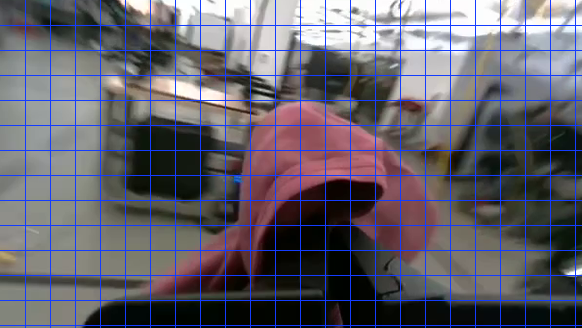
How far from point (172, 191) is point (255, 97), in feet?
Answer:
Straight line: 2.9 feet.
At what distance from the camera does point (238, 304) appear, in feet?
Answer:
The depth is 0.1 feet.
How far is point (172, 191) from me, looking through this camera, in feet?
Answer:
About 7.2 feet from the camera.
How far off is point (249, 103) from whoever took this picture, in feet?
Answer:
7.2 feet from the camera.
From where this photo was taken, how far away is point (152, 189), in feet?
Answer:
Approximately 7.1 feet.
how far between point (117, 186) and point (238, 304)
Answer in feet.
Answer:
roughly 8.1 feet
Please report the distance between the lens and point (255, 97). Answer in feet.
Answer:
Maybe 7.4 feet.
